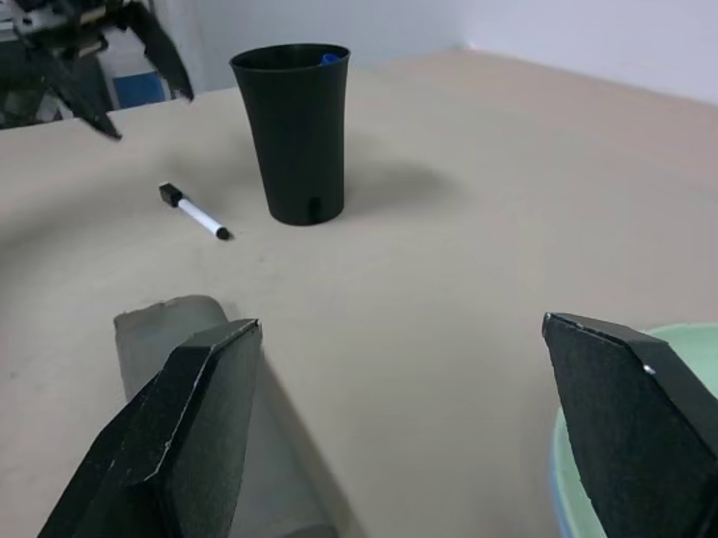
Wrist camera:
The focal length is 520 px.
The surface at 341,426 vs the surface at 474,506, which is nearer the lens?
surface at 474,506
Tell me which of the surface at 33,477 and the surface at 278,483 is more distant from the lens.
surface at 33,477
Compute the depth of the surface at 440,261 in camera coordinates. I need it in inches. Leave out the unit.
13.1
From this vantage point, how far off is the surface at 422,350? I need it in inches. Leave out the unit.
10.4
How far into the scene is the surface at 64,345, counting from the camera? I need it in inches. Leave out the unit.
11.2
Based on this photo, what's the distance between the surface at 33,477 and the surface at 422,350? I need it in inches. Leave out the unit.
7.2
